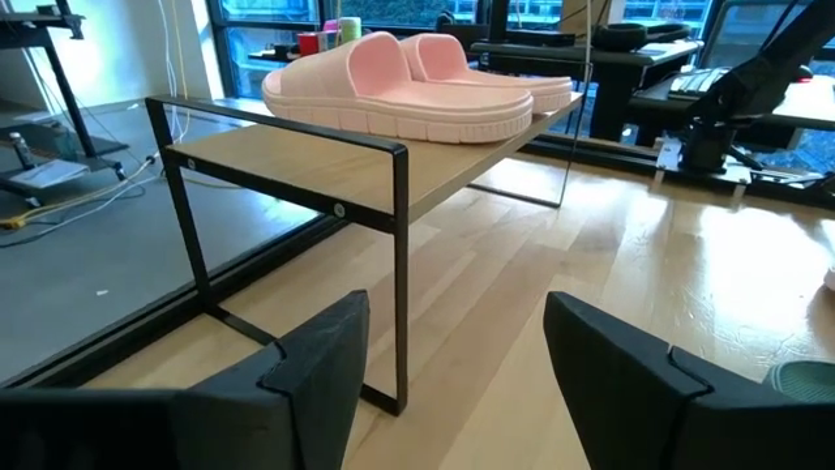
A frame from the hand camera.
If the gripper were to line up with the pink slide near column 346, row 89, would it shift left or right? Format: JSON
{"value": "left"}
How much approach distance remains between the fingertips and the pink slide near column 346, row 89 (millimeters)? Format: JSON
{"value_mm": 225}
